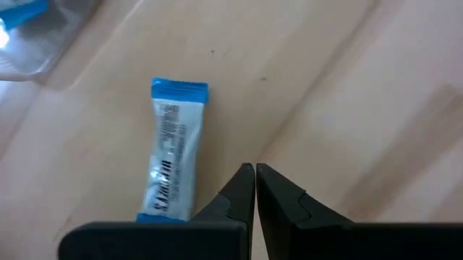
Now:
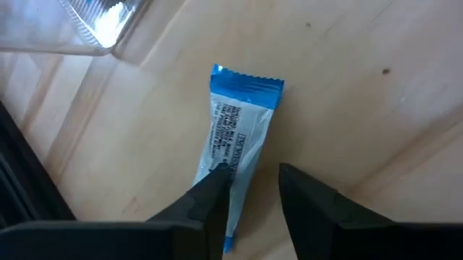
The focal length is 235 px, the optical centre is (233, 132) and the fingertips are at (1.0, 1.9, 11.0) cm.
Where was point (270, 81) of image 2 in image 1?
[198, 84]
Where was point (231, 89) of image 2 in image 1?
[169, 93]
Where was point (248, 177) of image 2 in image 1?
[191, 165]
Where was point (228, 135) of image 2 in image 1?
[172, 127]
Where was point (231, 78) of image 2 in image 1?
[169, 85]
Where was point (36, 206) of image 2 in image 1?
out of view
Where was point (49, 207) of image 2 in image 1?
out of view
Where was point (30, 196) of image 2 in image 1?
out of view
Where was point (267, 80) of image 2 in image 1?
[195, 84]
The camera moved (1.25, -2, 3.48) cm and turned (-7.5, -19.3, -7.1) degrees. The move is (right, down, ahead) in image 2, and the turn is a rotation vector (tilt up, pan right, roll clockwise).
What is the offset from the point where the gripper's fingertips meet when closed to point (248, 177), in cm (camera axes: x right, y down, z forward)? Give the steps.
In image 1: (191, 165)
Lens distortion: small
Without the rotation = (191, 165) rotated by (7.5, 19.3, 7.1) degrees = (269, 133)
Disparity in y = 133 − 177 = -44 px
Pixels from centre = 133 − 132 = 1 px
Depth = (focal length × move down − pixels from centre × move ahead) / disparity = (235 × (-2) − 1 × 3.48) / (-44) = (-470 − 3.48) / (-44) = -473.48 / (-44) = 10.8 cm
Right of the camera = (x − centre x) × depth / focal length = (248 − 233) × 10.8 / 235 = 0.7 cm
Down from the camera = (y − centre y) × depth / focal length = (177 − 132) × 10.8 / 235 = 2.1 cm
From the fingertips = (right, down, depth) − fingertips = (0.7, 2.1, 10.8) − (1.0, 1.9, 11.0) = (-0.3, 0.2, -0.2) cm
Between the fingers? yes
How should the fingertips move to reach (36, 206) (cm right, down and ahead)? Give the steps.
In image 1: out of view, so can't triangulate
Estimated depth ≈ 19.1 cm
Right of the camera ≈ -16.2 cm
Down from the camera ≈ 6.1 cm
From the fingertips = (right, down, depth) − fingertips = (-16.2, 6.1, 19.1) − (1.0, 1.9, 11.0) = (-17.2, 4.2, 8.1) cm
Between the fingers? no
